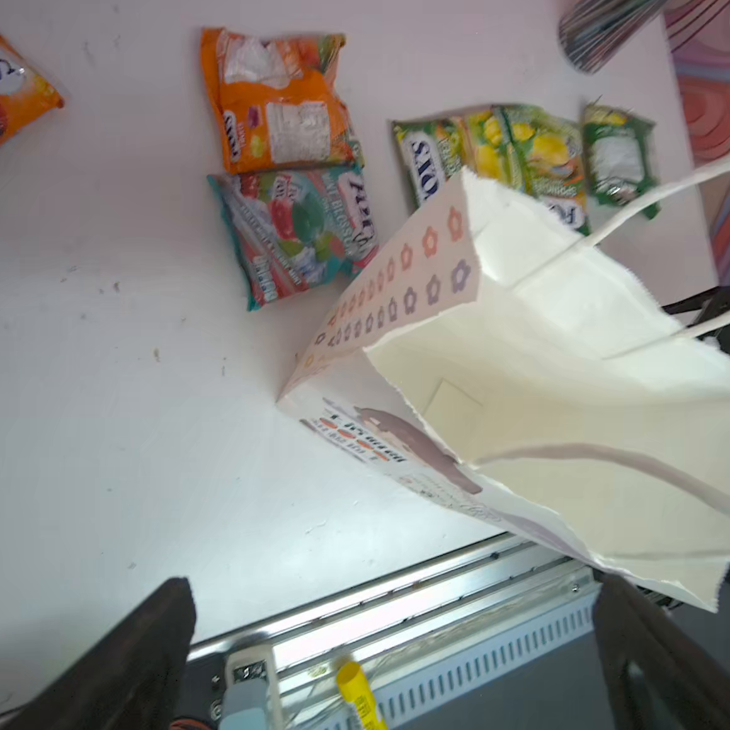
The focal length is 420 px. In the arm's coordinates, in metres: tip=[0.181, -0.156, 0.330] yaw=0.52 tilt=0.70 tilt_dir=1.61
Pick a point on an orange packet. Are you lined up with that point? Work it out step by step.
Orange packet: at (279, 108)
Spot straight below the gripper: (254, 474)
Error right in the image ≈ 0.006 m
Error up in the image ≈ 0.312 m
Image right, in the arm's axes = (cos(yaw), sin(yaw)) = (cos(0.52), sin(0.52)) = (0.868, 0.497)
Image up, in the arm's axes = (-sin(yaw), cos(yaw)) = (-0.497, 0.868)
Move = error right × image right + error up × image up = 0.006 × (0.868, 0.497) + 0.312 × (-0.497, 0.868) = (-0.150, 0.274) m
New position = tip + move = (0.181, -0.156) + (-0.150, 0.274) = (0.031, 0.118) m
Distance to move = √((-0.150)² + 0.274²) = 0.312 m
Lined up (within 0.02 m)? 0.312 ≥ 0.02, so no
